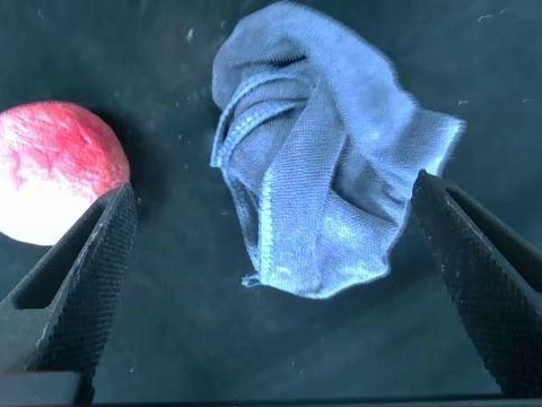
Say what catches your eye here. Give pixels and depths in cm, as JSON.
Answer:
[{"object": "peach", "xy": [33, 170], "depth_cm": 13.7}, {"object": "cloth", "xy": [320, 170], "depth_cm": 15.7}]

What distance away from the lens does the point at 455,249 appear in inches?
3.90

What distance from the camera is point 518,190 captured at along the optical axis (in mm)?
247

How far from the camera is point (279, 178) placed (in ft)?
0.507

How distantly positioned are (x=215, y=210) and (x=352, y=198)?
83 mm

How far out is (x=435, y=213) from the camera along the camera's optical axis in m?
0.108

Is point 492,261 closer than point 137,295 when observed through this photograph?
Yes

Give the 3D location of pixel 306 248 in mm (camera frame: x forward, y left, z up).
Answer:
(157, -15, -19)

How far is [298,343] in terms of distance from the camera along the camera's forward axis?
0.249 m

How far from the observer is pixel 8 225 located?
146 millimetres

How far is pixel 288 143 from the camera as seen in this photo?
157 mm

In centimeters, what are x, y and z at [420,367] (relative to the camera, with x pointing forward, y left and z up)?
(27.2, -10.8, -11.9)

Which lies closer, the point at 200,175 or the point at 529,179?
the point at 200,175

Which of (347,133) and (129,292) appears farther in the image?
(129,292)

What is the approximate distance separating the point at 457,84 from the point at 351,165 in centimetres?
10.0

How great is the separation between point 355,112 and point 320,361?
0.580ft

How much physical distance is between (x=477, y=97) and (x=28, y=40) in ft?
0.832

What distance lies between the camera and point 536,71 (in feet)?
0.744
